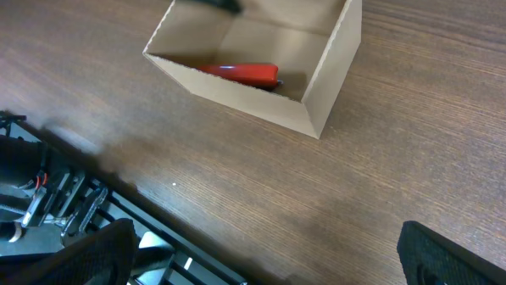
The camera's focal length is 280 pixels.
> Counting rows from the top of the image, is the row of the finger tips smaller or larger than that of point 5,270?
Smaller.
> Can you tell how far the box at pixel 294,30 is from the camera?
36.9cm.
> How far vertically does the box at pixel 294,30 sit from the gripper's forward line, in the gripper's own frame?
Up 4.1cm.
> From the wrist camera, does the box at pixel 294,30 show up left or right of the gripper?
Right.
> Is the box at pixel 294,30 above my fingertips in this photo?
Yes.
